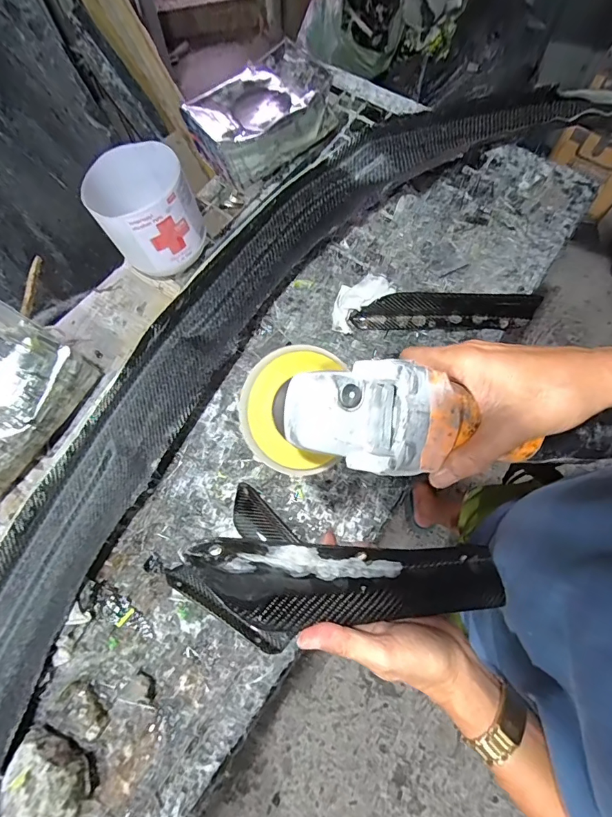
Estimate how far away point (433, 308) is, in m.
0.66
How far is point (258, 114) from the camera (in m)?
0.71
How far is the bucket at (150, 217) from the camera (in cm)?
68.1
